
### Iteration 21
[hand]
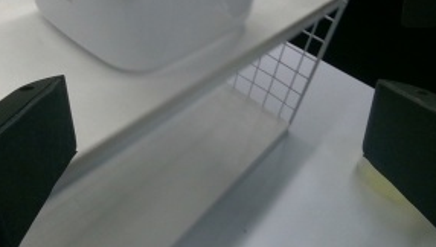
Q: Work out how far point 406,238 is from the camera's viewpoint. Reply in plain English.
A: It's about 37.6 cm away.
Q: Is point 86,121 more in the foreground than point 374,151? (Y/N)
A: N
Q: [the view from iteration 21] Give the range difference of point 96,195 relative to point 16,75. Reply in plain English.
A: Around 16.5 cm deeper.
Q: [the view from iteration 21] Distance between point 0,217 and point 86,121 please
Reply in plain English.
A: Approximately 8.8 cm.

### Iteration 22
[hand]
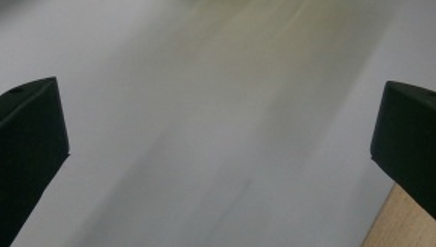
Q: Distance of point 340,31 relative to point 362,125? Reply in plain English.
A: I'd say 5.4 cm.
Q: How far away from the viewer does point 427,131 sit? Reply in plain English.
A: Depth: 7.7 cm.
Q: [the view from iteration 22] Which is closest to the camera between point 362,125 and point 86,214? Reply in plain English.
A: Point 86,214 is closest.

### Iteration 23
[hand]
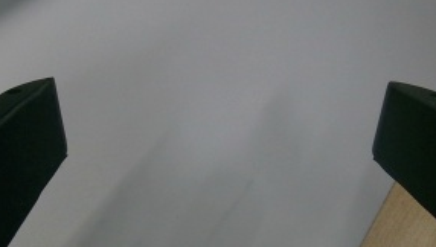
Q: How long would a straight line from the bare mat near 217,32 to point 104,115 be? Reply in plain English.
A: Straight line: 7.2 cm.
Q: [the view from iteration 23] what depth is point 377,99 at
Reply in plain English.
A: I'd estimate 16.1 cm.
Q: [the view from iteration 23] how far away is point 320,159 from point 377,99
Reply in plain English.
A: ~4.5 cm
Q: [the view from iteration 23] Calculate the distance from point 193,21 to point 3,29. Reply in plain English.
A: Approximately 9.8 cm.
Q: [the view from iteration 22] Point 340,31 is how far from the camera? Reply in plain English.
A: Roughly 17.3 cm from the viewpoint.
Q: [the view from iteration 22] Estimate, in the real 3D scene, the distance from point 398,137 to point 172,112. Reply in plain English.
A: About 8.8 cm, straight-line.
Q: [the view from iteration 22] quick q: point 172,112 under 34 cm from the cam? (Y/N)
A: Y
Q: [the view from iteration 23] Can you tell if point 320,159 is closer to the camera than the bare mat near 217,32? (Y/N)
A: Y
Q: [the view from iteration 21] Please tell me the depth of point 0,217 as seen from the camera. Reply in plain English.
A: Maybe 6.1 cm.
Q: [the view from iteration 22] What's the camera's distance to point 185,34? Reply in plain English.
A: Approximately 16.5 cm.
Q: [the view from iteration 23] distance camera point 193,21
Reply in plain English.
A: Roughly 17.3 cm.
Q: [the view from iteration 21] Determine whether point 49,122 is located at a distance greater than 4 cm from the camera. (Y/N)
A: Y
